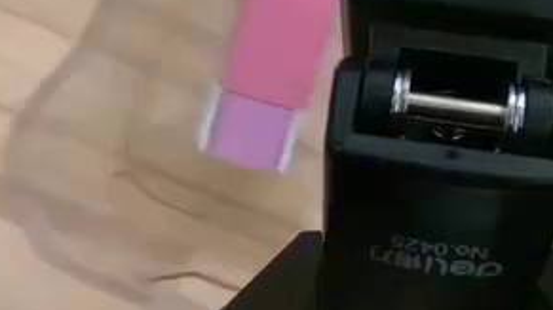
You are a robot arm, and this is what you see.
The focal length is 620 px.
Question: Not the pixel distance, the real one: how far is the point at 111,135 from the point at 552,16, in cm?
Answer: roughly 23 cm

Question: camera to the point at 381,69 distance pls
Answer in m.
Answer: Its depth is about 0.07 m.

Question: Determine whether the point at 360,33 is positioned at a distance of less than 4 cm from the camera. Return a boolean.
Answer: False

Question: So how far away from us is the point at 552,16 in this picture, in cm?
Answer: The depth is 7 cm.

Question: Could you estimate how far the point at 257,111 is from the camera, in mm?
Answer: It's 232 mm away.

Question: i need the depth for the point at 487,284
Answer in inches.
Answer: Somewhere near 3 in.

